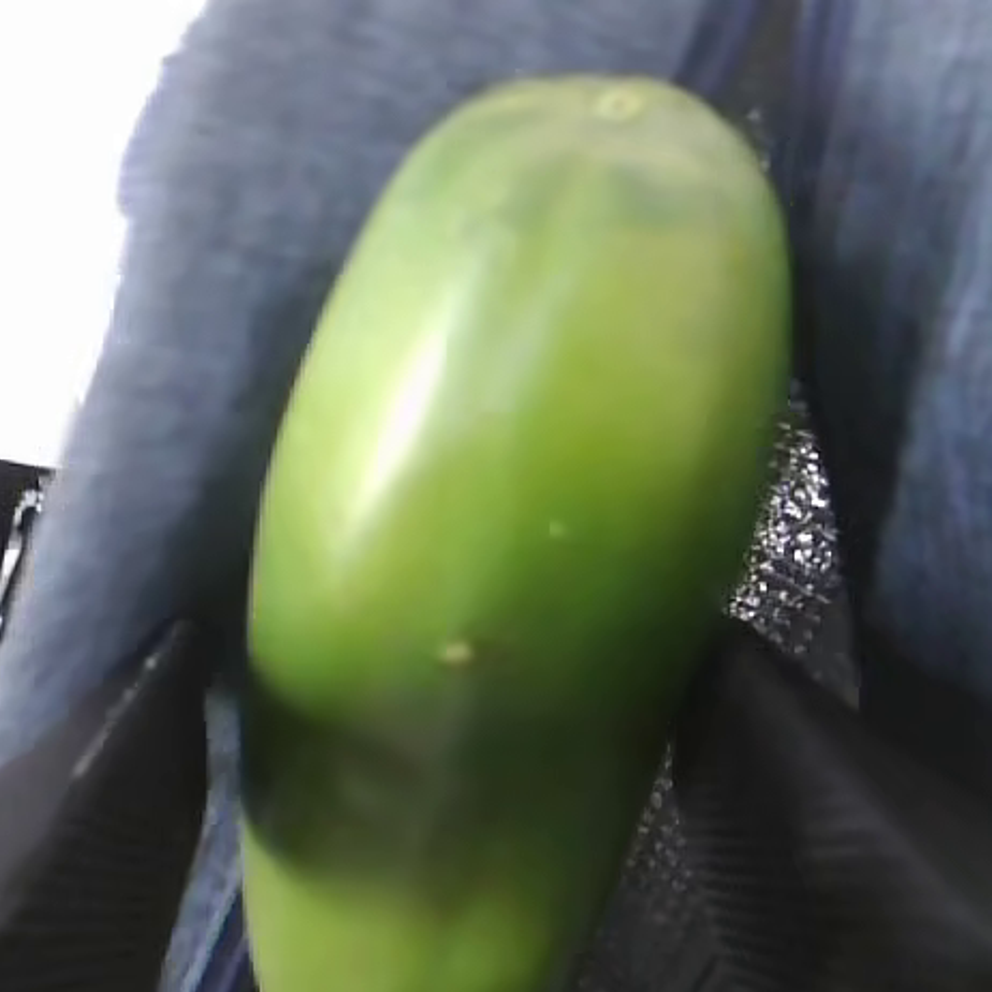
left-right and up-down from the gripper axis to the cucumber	0.6 cm right and 3.7 cm up
